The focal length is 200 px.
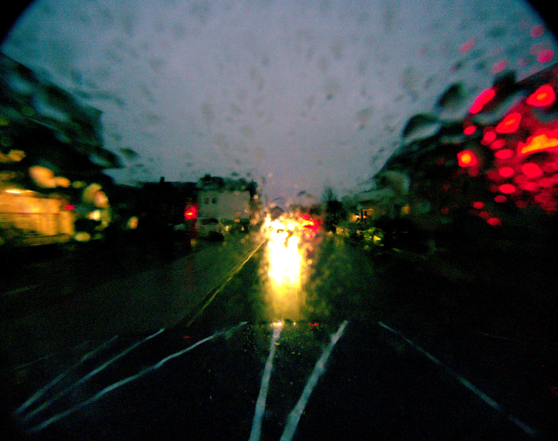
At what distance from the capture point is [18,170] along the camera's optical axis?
29.6 feet

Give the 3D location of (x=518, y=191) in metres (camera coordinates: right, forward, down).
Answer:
(9.90, 8.13, -1.28)

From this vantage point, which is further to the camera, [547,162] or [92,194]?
[92,194]

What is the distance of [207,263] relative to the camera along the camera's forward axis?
7650 millimetres

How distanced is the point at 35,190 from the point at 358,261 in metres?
15.7

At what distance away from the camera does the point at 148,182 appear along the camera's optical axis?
3224 cm

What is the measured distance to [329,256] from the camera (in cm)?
919

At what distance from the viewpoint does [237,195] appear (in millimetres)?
30665

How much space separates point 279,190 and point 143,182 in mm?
23041

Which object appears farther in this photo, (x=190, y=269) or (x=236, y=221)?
(x=236, y=221)

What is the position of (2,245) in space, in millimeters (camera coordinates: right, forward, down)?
(-9030, 6381, 736)

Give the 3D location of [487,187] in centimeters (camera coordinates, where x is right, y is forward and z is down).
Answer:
(989, 933, -170)

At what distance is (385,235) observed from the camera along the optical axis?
1063 centimetres

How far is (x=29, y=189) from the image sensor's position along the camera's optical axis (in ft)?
30.9

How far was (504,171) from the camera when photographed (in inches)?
333

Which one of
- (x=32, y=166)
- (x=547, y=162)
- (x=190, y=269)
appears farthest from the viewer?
(x=32, y=166)

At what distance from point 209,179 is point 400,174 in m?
27.6

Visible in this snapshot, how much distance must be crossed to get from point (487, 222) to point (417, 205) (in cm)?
865

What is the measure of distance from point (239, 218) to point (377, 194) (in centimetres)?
1708

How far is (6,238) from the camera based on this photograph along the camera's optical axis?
21.2ft

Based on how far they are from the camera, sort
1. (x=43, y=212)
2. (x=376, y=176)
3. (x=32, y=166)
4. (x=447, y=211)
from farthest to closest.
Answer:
(x=376, y=176)
(x=447, y=211)
(x=32, y=166)
(x=43, y=212)

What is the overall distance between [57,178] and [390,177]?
2566 cm

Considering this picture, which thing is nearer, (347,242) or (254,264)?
(254,264)
